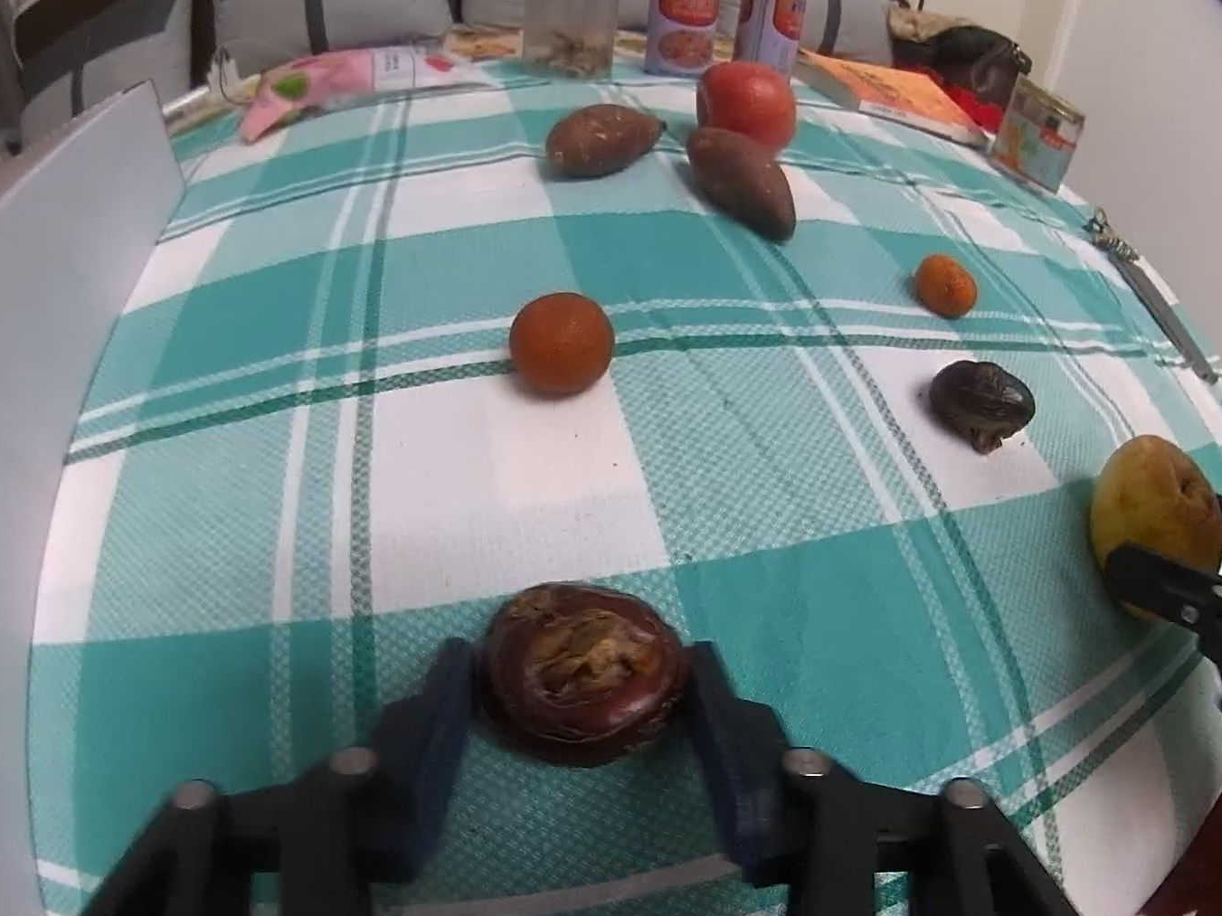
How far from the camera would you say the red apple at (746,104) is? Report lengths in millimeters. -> Roughly 246 mm.
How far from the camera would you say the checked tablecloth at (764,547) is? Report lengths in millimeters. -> Roughly 144 mm.
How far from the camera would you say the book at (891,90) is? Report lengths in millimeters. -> Roughly 413 mm.
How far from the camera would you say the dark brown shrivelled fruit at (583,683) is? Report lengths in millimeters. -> Roughly 105 mm.
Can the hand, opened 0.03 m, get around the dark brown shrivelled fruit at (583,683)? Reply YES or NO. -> NO
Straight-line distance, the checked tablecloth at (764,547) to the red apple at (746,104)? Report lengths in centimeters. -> It's about 26.7 cm.
